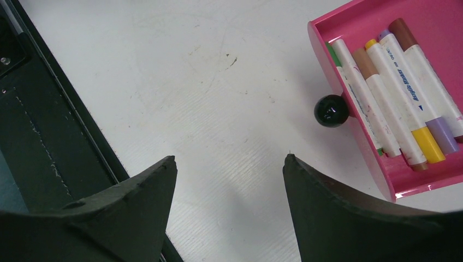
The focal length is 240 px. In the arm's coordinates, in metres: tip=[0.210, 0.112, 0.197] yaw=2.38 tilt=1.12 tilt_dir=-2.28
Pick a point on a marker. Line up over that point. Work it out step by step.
Marker: pixel (431, 84)
Where the gripper would land: (247, 176)
Offset right in the image ≈ 0.167 m
Offset up in the image ≈ 0.068 m
Image right, in the arm's axes = (cos(yaw), sin(yaw)) = (cos(2.38), sin(2.38)) = (-0.724, 0.690)
Image up, in the arm's axes = (-sin(yaw), cos(yaw)) = (-0.690, -0.724)
Move = offset right · image right + offset up · image up = 0.167 · (-0.724, 0.690) + 0.068 · (-0.690, -0.724) = (-0.168, 0.066) m
Goal = tip + move = (0.210, 0.112) + (-0.168, 0.066) = (0.042, 0.178) m
Length of the move = √((-0.168)² + 0.066²) = 0.180 m
Lined up before moving (within 0.02 m)? 0.180 ≥ 0.02, so no
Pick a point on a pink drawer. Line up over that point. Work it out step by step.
Pink drawer: pixel (356, 22)
Where the gripper would land: (247, 176)
Offset right in the image ≈ 0.117 m
Offset up in the image ≈ 0.141 m
Image right, in the arm's axes = (cos(yaw), sin(yaw)) = (cos(2.38), sin(2.38)) = (-0.724, 0.690)
Image up, in the arm's axes = (-sin(yaw), cos(yaw)) = (-0.690, -0.724)
Move = offset right · image right + offset up · image up = 0.117 · (-0.724, 0.690) + 0.141 · (-0.690, -0.724) = (-0.182, -0.021) m
Goal = tip + move = (0.210, 0.112) + (-0.182, -0.021) = (0.028, 0.091) m
Length of the move = √((-0.182)² + (-0.021)²) = 0.183 m
Lined up before moving (within 0.02 m)? 0.183 ≥ 0.02, so no
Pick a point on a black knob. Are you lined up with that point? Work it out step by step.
Black knob: pixel (332, 109)
Where the gripper would land: (247, 176)
Offset right in the image ≈ 0.083 m
Offset up in the image ≈ 0.050 m
Image right, in the arm's axes = (cos(yaw), sin(yaw)) = (cos(2.38), sin(2.38)) = (-0.724, 0.690)
Image up, in the arm's axes = (-sin(yaw), cos(yaw)) = (-0.690, -0.724)
Move = offset right · image right + offset up · image up = 0.083 · (-0.724, 0.690) + 0.050 · (-0.690, -0.724) = (-0.095, 0.021) m
Goal = tip + move = (0.210, 0.112) + (-0.095, 0.021) = (0.115, 0.133) m
Length of the move = √((-0.095)² + 0.021²) = 0.097 m
Lined up (within 0.02 m)? 0.097 ≥ 0.02, so no
